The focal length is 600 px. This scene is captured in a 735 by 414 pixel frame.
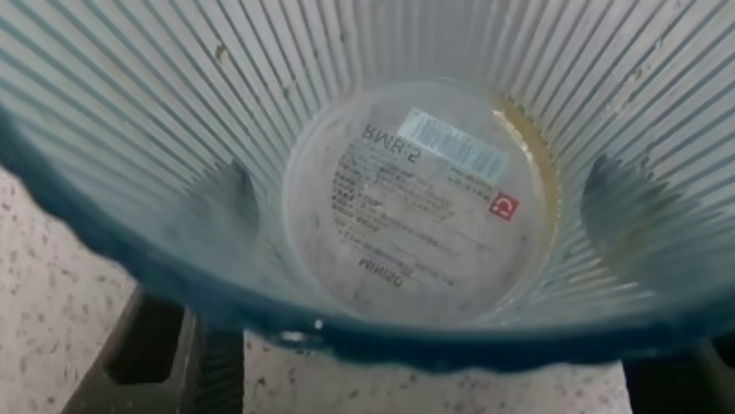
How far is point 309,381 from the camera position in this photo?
0.685 feet

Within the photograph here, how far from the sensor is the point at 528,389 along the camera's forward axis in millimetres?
193

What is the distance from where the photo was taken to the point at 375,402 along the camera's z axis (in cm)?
20.2

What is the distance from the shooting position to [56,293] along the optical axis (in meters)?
0.237

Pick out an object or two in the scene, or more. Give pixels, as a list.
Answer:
- cup [419, 162]

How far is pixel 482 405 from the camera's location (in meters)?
0.195

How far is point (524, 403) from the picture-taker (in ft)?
0.631

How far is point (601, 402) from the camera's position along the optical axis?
188 millimetres

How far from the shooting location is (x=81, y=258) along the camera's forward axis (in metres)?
0.238
